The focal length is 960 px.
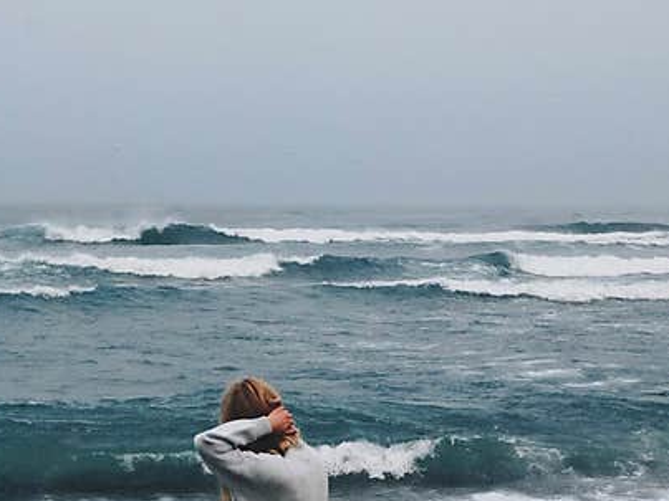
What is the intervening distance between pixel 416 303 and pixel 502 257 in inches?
421

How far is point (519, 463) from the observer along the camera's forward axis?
983cm

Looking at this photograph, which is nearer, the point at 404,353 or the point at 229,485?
the point at 229,485

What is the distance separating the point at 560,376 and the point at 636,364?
1934mm

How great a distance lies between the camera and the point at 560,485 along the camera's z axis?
366 inches

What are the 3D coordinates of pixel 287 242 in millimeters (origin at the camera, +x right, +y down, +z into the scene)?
(-2024, -325, 40279)

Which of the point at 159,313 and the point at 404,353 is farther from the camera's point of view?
the point at 159,313

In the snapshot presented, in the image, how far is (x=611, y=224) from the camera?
52385mm

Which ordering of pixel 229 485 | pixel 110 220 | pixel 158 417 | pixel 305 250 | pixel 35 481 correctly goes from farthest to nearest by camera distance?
pixel 110 220 > pixel 305 250 > pixel 158 417 > pixel 35 481 > pixel 229 485

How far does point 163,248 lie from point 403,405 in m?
23.9

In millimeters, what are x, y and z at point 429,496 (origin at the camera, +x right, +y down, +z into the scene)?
(865, 2272, 8818)

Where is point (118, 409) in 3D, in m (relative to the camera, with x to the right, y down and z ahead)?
(-2.69, 1.98, 11.68)

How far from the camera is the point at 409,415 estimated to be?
1164cm

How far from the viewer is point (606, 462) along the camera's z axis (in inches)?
395

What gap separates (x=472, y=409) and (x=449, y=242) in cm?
3008

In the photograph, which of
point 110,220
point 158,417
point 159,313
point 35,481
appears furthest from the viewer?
point 110,220

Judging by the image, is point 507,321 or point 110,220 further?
point 110,220

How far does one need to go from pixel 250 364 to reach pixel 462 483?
672 cm

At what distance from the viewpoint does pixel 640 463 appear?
33.1 ft

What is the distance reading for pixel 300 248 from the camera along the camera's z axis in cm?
3725

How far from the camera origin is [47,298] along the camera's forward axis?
2209 cm

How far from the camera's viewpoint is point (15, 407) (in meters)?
11.7

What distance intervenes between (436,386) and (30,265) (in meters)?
19.0
